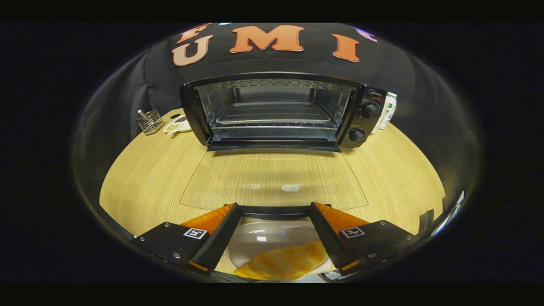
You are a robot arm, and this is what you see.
Compute the depth of the white bottle at x=387, y=110 in camera coordinates.
The white bottle at x=387, y=110 has a depth from the camera of 36 cm.

How far from the camera would you say the spot at pixel x=247, y=156 is?
By my estimate, the spot at pixel x=247, y=156 is 30 cm from the camera.

Find how much deeper the small white dish at x=176, y=125 is than the spot at pixel x=336, y=172 in this image.
Taking the spot at pixel x=336, y=172 as the reference, the small white dish at x=176, y=125 is farther away by 14 cm.

What is the Euclidean distance between the white bottle at x=387, y=110 and the spot at pixel x=247, y=156?
The real-world distance between the white bottle at x=387, y=110 and the spot at pixel x=247, y=156 is approximately 54 cm.

How far does the small white dish at x=176, y=125 sit from the spot at pixel x=379, y=137?
The 3D distance between the spot at pixel x=379, y=137 and the small white dish at x=176, y=125 comes to 75 cm.

